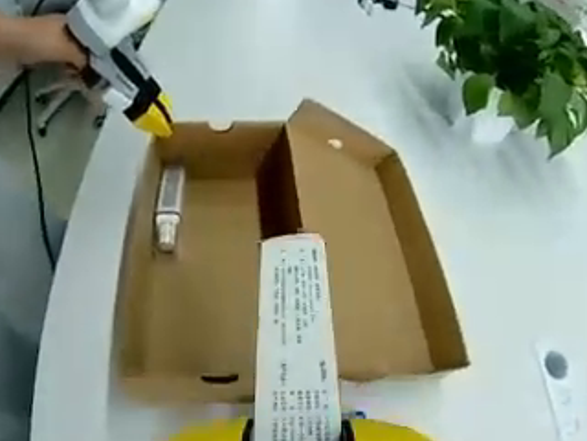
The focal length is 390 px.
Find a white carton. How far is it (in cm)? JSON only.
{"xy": [299, 408], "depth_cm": 11.5}
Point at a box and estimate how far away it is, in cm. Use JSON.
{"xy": [310, 173], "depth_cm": 40.8}
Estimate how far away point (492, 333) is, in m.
0.42
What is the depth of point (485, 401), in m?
0.36
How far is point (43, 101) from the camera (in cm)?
170.0
